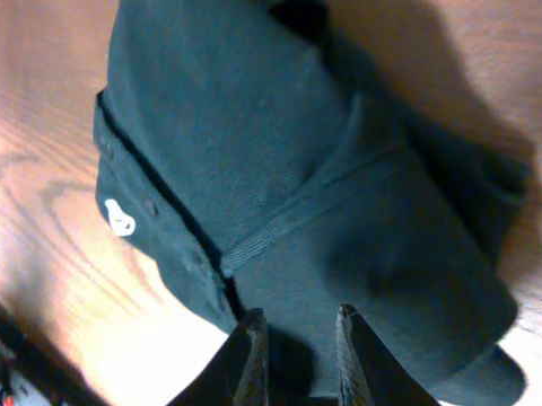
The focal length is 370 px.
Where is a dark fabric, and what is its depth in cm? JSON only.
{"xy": [311, 203], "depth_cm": 11.7}
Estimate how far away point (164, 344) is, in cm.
27.4
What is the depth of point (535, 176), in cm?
14.3
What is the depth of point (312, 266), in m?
0.116
